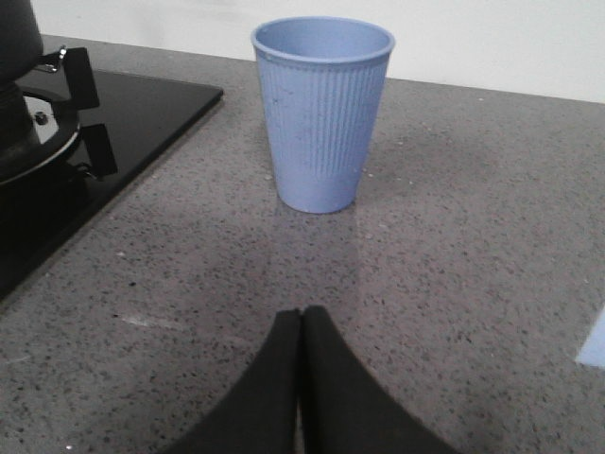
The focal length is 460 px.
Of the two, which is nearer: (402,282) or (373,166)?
(402,282)

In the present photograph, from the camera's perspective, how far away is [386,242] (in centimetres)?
28.8

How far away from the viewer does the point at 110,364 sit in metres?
0.213

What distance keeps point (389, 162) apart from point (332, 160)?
0.345 ft

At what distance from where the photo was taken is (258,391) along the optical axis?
0.233ft

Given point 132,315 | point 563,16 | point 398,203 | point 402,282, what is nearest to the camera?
point 132,315

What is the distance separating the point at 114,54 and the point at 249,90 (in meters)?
0.189

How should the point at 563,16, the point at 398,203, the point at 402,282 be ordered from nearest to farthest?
the point at 402,282 → the point at 398,203 → the point at 563,16

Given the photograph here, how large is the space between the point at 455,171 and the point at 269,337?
0.983 feet

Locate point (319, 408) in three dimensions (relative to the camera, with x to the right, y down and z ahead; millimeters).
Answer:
(2, 29, 70)

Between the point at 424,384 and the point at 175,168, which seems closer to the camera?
the point at 424,384

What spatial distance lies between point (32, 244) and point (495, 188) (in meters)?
0.308

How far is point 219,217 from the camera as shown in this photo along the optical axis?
0.305 m

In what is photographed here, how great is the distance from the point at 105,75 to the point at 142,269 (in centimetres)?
29.6

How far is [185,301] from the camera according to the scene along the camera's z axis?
0.804 ft

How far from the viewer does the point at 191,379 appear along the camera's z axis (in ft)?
0.683

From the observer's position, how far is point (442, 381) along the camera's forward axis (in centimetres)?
21.2

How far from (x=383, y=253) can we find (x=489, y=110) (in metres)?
0.248

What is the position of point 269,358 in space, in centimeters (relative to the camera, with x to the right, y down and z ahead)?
(-0.6, 2.5, 8.2)

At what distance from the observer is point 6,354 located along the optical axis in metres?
0.216

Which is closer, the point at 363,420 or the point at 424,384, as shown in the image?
the point at 363,420

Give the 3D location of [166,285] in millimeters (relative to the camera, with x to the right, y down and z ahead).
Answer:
(-76, 37, 254)

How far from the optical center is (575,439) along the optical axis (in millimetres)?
192
